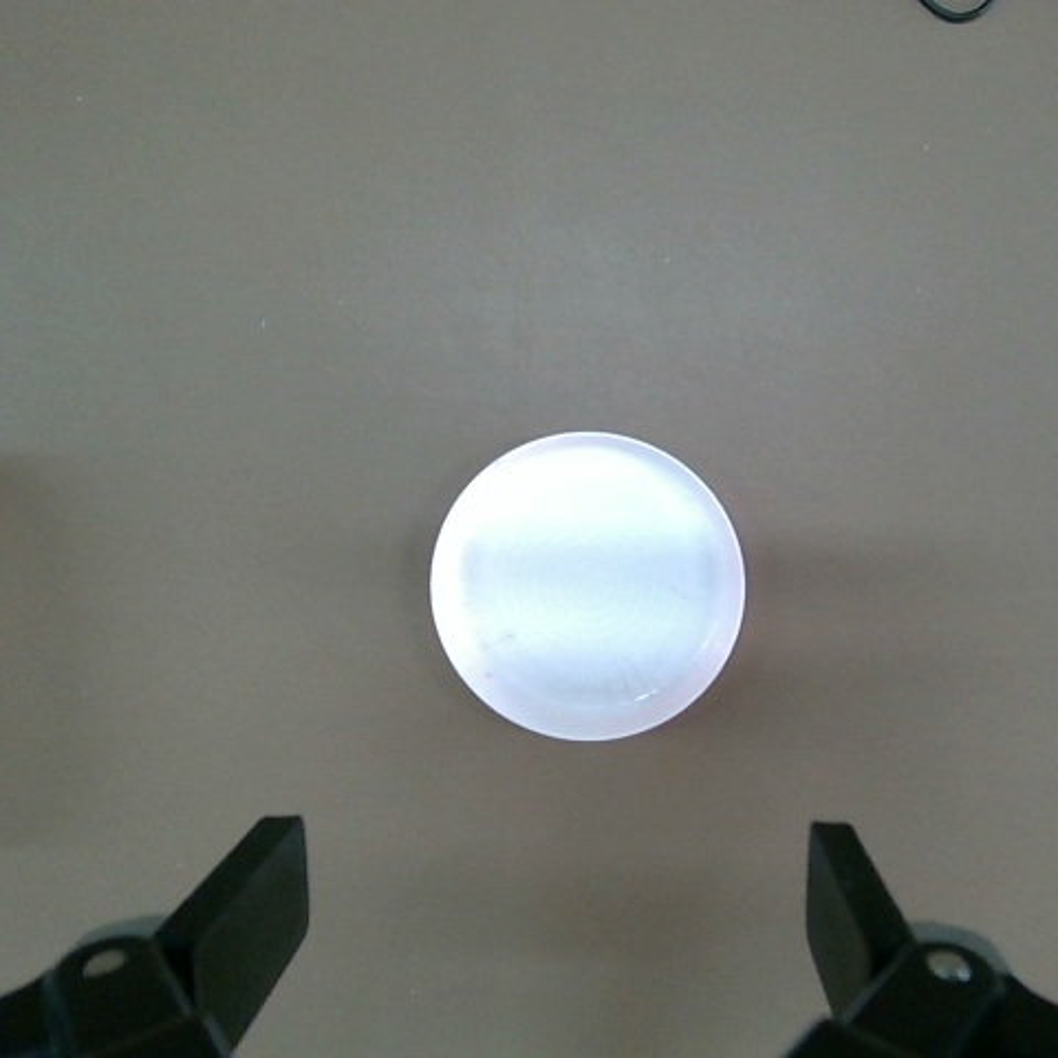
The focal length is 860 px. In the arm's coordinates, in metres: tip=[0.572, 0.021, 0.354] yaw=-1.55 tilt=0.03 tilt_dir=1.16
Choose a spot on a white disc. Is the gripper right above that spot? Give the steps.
White disc: pixel (589, 583)
Going straight down, the gripper lands at: (612, 570)
Gap right in the image ≈ -0.014 m
Gap up in the image ≈ -0.008 m
Image right, in the arm's axes = (cos(yaw), sin(yaw)) = (cos(-1.55), sin(-1.55)) = (0.021, -1.000)
Image up, in the arm's axes = (-sin(yaw), cos(yaw)) = (1.000, 0.021)
Move = gap right * image right + gap up * image up = -0.014 * (0.021, -1.000) + (-0.008) * (1.000, 0.021) = (-0.008, 0.014) m
Goal = tip + move = (0.572, 0.021) + (-0.008, 0.014) = (0.564, 0.035) m
Length of the move = sqrt((-0.008)^2 + 0.014^2) = 0.016 m
Lined up (within 0.02 m)? 0.016 < 0.02, so yes
